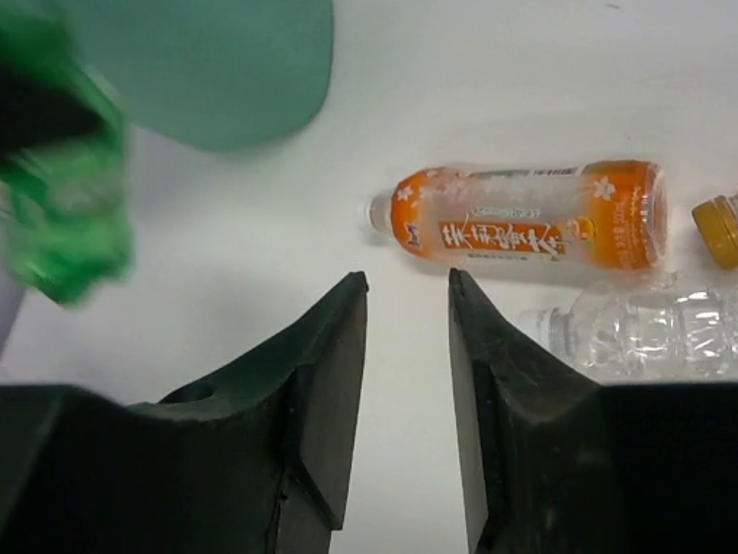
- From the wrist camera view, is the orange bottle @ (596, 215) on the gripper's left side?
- nope
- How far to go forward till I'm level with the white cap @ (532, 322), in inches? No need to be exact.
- around 3 in
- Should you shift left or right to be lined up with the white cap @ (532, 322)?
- right
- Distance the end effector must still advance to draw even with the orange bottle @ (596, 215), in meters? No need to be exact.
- around 0.12 m
